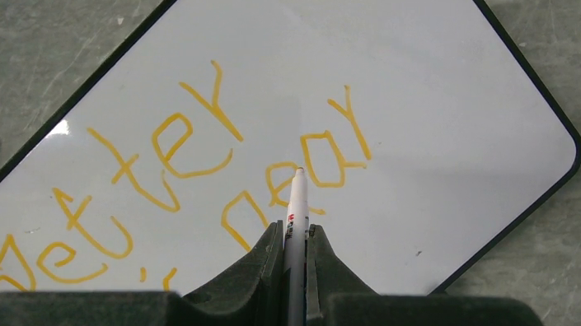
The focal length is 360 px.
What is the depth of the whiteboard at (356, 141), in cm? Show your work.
Real size ≈ 41.1 cm
Endpoints: (27, 143), (579, 140)
Size in pixels = √((579 − 27)² + (143 − 140)²) = 552 px
Distance = focal length × real size ÷ size in pixels = 360 × 41.1 ÷ 552 = 26.8 cm
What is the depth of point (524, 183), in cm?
28.1
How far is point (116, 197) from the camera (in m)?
0.26
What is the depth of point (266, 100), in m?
0.25
